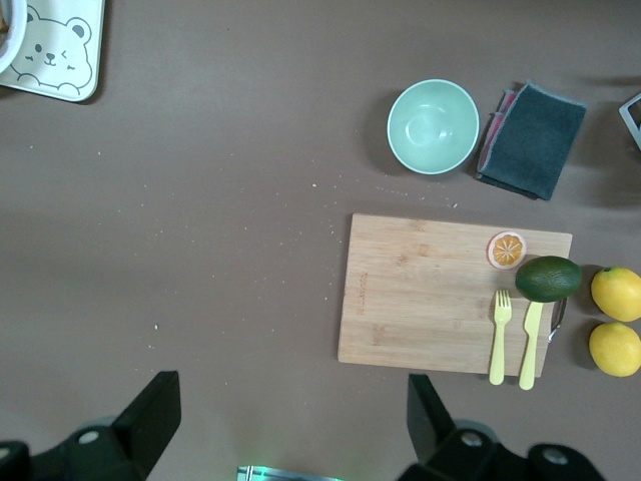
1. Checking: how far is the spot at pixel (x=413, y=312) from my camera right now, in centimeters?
59.5 centimeters
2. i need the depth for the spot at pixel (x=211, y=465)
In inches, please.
26.5 inches
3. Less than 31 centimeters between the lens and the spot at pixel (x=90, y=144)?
no
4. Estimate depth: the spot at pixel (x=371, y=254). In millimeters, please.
578 millimeters
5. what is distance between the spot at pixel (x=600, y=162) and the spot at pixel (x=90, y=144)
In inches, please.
29.4 inches
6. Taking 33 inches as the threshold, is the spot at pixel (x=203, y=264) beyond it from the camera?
no
